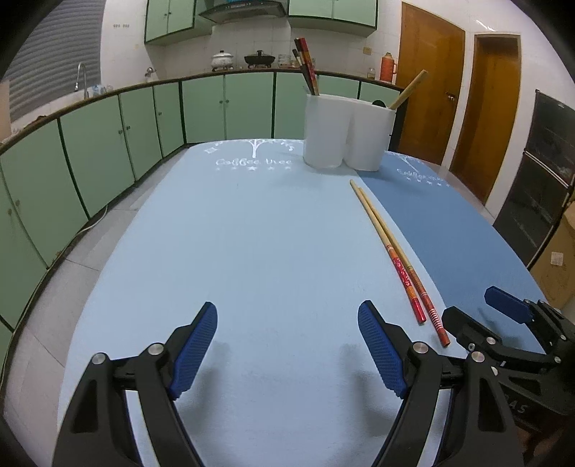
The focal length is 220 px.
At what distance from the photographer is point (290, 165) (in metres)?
0.346

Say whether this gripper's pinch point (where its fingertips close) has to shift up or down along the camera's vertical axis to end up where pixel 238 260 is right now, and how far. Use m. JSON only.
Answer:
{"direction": "up", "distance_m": 0.020}

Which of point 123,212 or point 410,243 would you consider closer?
point 410,243

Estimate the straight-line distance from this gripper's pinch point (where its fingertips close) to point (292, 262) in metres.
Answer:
0.062

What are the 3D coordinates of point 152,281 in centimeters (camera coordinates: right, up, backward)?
(-11.6, -3.2, -16.2)

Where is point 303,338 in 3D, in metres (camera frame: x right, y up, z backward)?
(0.011, -0.063, -0.138)

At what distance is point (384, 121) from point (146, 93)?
178.9cm

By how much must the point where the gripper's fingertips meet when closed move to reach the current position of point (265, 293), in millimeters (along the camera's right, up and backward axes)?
(-16, -3, -34)

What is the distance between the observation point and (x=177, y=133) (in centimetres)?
176.6

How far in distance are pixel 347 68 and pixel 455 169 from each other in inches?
71.06

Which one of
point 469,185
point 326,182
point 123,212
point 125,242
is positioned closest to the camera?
point 125,242

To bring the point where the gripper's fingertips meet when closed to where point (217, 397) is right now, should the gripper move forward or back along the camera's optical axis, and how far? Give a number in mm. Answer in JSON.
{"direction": "back", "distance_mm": 28}

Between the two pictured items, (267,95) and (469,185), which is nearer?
(267,95)

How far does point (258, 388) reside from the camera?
110 millimetres

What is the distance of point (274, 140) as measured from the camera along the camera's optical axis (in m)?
0.439

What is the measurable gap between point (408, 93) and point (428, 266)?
0.891ft

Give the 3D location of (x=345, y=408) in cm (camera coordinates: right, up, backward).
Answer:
(3.4, -9.8, -10.1)

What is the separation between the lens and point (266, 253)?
196 millimetres

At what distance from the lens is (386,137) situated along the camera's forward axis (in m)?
0.320

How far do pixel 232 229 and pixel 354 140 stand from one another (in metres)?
0.257

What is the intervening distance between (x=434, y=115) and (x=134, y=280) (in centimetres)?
298.4

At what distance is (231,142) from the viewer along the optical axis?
431 millimetres

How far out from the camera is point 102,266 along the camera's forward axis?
77.2 cm

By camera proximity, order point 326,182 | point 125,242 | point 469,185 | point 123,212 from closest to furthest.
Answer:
point 125,242 < point 326,182 < point 123,212 < point 469,185

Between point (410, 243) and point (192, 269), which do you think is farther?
point (410, 243)

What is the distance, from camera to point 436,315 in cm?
14.3

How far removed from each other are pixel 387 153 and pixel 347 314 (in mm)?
454
